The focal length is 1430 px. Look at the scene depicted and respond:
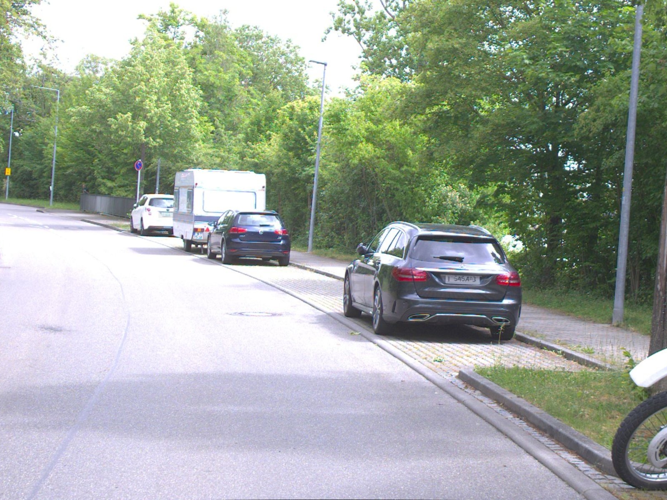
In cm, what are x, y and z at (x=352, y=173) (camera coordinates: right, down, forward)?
(59, -237, 4468)

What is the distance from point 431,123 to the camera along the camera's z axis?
102 feet

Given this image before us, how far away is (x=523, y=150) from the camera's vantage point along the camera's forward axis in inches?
1132

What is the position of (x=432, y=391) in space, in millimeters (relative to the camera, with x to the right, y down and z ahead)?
(897, 1276, 13003)

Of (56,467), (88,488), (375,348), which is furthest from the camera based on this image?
(375,348)

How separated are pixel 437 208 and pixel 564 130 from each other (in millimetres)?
10968

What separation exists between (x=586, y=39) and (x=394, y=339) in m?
9.23

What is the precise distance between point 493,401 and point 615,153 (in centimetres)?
1413

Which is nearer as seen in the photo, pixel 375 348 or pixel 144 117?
pixel 375 348

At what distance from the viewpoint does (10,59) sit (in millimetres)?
27522

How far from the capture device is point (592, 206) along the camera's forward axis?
26441 mm

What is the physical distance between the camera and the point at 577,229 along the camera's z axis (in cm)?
2656

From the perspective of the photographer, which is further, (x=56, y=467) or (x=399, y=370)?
(x=399, y=370)

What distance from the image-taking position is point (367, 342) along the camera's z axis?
1777cm

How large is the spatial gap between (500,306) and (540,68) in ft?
28.6

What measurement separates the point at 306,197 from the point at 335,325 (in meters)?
31.4

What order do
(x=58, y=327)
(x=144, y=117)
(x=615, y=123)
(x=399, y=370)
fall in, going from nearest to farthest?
(x=399, y=370)
(x=58, y=327)
(x=615, y=123)
(x=144, y=117)

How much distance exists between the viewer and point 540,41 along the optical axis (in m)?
26.2

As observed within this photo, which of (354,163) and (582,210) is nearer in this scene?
(582,210)

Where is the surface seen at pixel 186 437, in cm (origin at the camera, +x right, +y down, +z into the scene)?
(-103, 131, 1001)

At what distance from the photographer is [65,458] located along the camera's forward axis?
29.9 feet

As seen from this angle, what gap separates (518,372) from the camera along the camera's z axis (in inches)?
534

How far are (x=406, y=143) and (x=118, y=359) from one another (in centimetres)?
2225
